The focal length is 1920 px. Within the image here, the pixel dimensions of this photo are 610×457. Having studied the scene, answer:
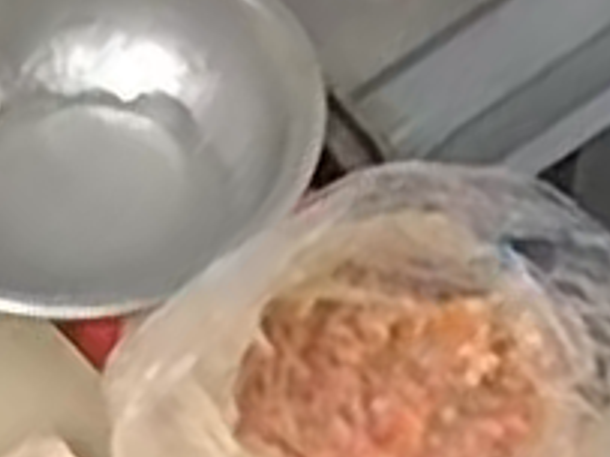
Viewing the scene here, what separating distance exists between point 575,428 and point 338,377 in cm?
9.2

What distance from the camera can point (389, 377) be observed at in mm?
619

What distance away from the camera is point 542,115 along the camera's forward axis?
796 millimetres

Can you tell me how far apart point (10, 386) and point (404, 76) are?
0.228 m

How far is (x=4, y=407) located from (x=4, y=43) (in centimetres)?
13.2

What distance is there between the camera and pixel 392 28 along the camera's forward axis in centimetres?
81.1

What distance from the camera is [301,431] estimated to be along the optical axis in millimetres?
596

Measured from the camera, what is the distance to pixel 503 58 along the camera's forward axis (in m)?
0.785

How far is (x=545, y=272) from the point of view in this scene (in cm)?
61.1

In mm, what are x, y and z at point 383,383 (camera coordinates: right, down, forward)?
(25, 49, 618)

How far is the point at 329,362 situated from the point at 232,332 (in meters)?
0.059

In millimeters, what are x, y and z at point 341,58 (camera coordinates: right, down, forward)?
(15, -71, 816)

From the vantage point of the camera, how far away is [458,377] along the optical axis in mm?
617

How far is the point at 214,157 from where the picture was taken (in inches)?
26.52

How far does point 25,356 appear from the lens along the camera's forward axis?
625 mm

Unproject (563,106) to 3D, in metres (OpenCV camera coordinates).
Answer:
(0.105, -0.050, 0.802)
